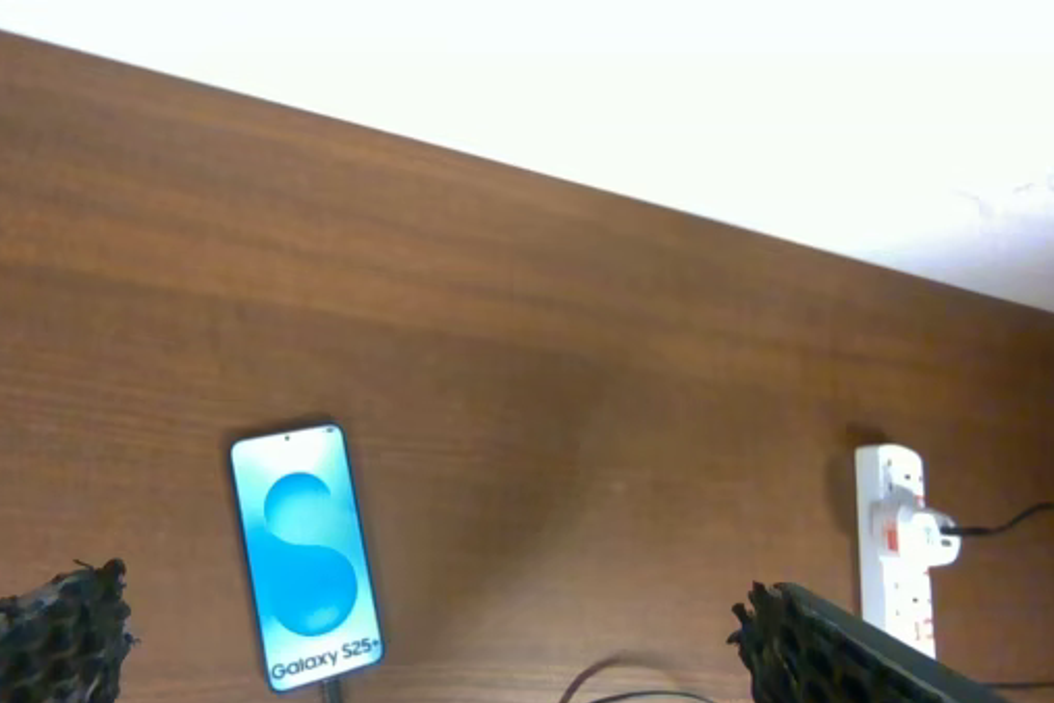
(1) Is the breadth of the phone at (319, 631) smaller than 2 inches? Answer yes or no.
Solution: no
(2) Give an estimate of the overall length of the phone at (319, 631).
Solution: 6.2 inches
